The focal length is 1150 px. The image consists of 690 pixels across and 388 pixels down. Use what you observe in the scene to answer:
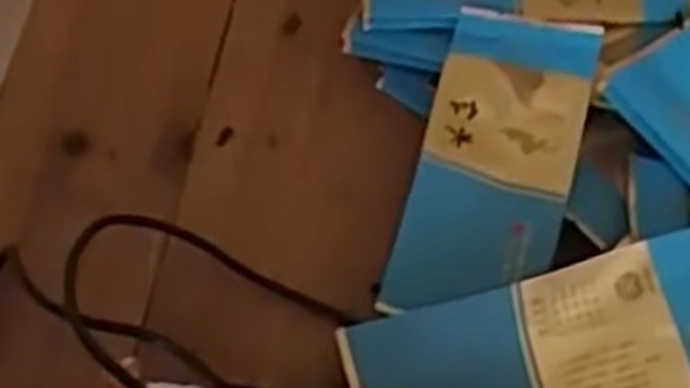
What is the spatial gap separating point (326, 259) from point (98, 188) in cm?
8.9

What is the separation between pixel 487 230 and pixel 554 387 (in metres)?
0.06

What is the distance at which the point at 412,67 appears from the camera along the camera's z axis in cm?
45.7

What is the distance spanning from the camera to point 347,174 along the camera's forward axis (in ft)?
1.46

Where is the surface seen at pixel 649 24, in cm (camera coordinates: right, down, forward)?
(11.8, -6.6, 45.5)

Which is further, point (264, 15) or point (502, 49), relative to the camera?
point (264, 15)

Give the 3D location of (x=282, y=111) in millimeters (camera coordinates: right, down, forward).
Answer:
(-26, -33, 465)

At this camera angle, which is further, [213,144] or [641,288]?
[213,144]

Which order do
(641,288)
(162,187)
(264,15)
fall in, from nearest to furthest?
(641,288)
(162,187)
(264,15)

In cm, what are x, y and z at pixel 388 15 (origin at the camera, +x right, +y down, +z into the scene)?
(1.7, -7.1, 46.1)

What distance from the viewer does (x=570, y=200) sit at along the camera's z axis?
1.393 ft

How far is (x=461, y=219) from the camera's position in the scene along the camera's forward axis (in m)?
0.42

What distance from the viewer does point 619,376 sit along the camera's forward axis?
1.260 feet

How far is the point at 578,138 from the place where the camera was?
43.1cm

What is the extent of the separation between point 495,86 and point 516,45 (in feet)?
0.06

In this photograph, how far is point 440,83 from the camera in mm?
439

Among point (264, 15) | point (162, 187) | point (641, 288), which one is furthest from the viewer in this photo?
point (264, 15)

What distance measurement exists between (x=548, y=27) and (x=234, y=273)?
5.99 inches

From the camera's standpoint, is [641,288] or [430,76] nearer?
[641,288]

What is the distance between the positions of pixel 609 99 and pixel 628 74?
12mm

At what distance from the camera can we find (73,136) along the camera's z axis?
0.45 m

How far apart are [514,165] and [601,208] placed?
0.04m

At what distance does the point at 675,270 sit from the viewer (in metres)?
0.39
